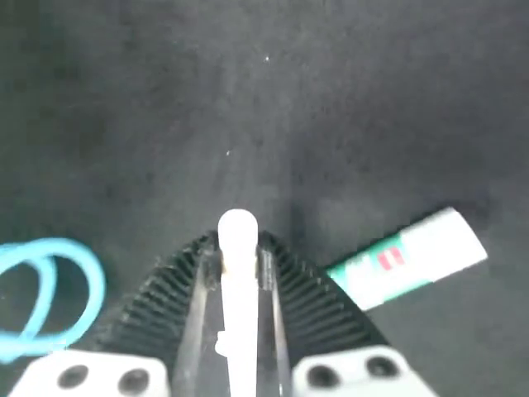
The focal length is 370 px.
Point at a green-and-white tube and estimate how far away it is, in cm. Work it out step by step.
Pixel: (405, 259)
Edges: (393, 235), (418, 286)
Size in pixels = √((418 - 393)² + (286 - 235)²) = 57 px
True size ≈ 2.1 cm
Depth = focal length × true size / size in pixels = 370 × 2.1 / 57 = 13.6 cm
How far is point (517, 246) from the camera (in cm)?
15.2
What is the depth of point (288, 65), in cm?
12.1
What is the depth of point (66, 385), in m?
0.072
